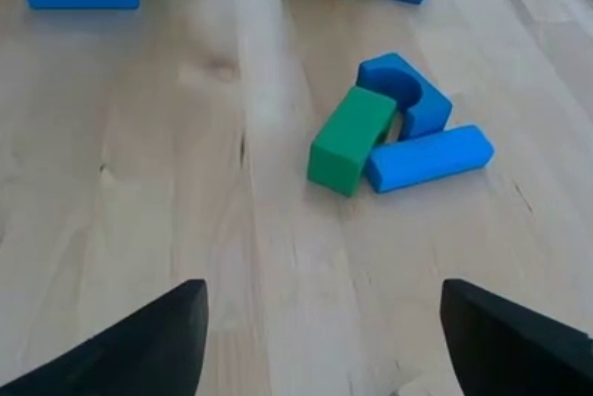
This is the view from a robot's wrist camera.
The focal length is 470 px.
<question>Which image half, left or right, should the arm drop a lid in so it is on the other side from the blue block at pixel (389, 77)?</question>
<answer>Left</answer>
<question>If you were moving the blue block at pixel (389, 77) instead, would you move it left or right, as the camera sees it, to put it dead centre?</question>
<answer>Left</answer>
